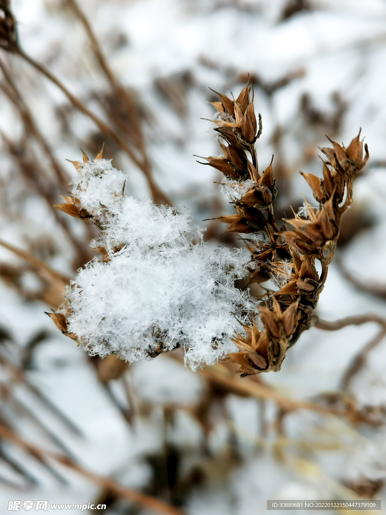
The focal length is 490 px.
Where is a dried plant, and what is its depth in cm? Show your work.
Location: (263, 265)
Edge pixels: (58, 325), (366, 160)
Apparent size = √((366 − 58)² + (325 − 160)²) = 349 px
Actual size ≈ 6.0 cm
Distance from the camera = focal length × actual size ÷ apparent size = 490 × 6.0 ÷ 349 = 8.4 cm
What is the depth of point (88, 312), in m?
0.085
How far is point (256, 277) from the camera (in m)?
0.092
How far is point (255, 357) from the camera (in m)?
0.077
